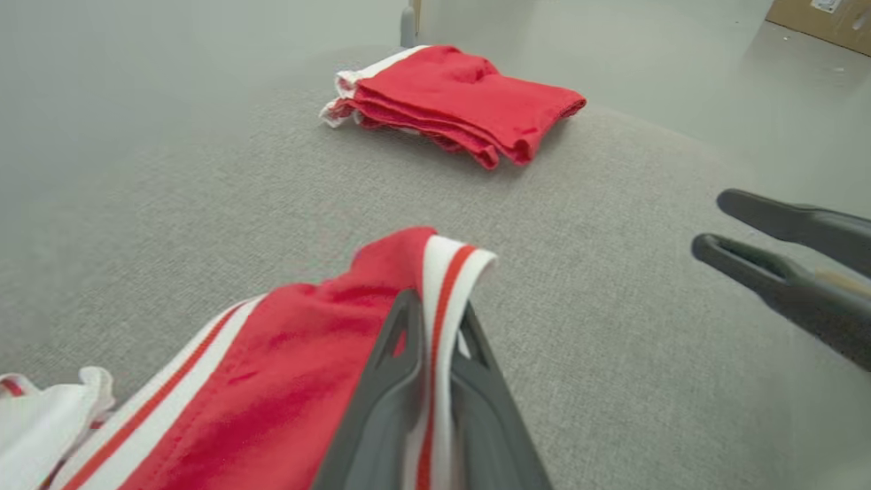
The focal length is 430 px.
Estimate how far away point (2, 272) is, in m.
0.230
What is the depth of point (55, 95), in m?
0.484
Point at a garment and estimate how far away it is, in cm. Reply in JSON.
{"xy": [431, 91], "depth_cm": 31.9}
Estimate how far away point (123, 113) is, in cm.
55.8
